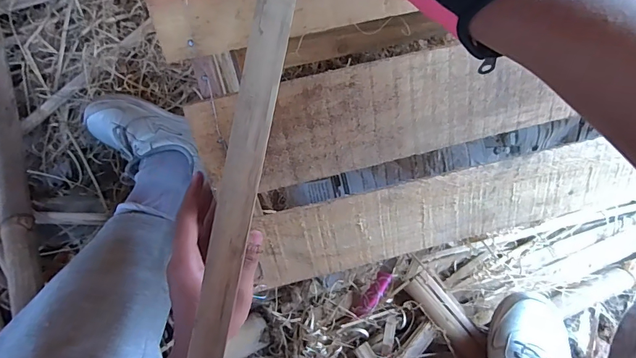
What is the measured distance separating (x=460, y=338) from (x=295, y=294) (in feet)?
0.832

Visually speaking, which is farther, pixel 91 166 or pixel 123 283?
pixel 91 166

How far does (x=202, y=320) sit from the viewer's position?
260 millimetres

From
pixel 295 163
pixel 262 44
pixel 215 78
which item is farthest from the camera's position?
pixel 295 163

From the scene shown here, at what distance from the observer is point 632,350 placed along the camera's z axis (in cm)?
37.5

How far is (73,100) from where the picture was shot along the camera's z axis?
744mm

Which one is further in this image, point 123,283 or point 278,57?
point 123,283

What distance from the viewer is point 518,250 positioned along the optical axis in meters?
0.659

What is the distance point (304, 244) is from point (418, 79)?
0.627ft

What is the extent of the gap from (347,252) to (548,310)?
337 millimetres

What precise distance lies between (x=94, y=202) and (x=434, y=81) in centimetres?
63.6

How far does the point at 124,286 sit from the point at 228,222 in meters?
0.328

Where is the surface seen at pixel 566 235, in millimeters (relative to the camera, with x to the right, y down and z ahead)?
(421, 96, 672)

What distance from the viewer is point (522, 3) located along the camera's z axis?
0.198 m

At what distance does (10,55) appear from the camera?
78.1 centimetres

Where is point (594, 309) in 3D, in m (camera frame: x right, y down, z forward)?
(0.431, 0.203, 0.617)

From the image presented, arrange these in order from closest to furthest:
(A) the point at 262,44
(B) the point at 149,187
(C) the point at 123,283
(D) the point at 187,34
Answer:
(A) the point at 262,44 → (D) the point at 187,34 → (C) the point at 123,283 → (B) the point at 149,187

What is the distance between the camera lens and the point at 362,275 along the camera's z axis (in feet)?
2.094

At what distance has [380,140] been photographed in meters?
0.354

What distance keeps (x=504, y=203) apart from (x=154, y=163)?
487 mm

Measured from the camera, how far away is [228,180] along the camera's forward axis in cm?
25.3

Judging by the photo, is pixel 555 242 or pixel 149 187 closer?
pixel 149 187

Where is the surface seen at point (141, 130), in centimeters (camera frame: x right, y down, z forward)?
(-28.8, -7.9, 64.5)
